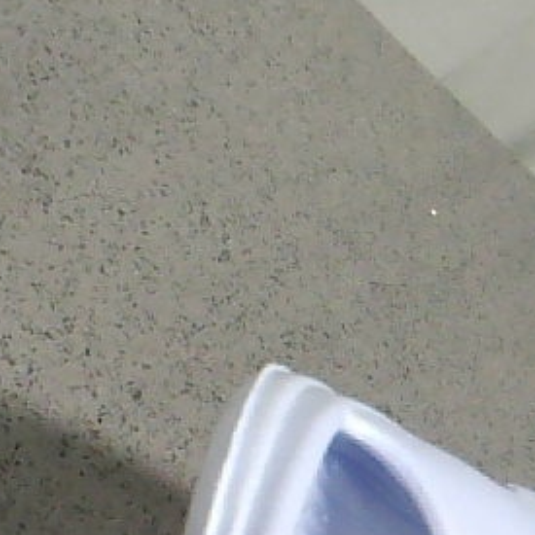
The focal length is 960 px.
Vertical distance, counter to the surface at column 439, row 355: 0.0 cm
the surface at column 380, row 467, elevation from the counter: 13.8 cm
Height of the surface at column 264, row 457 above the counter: 14.3 cm
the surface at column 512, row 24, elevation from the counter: 4.5 cm
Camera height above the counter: 22.1 cm
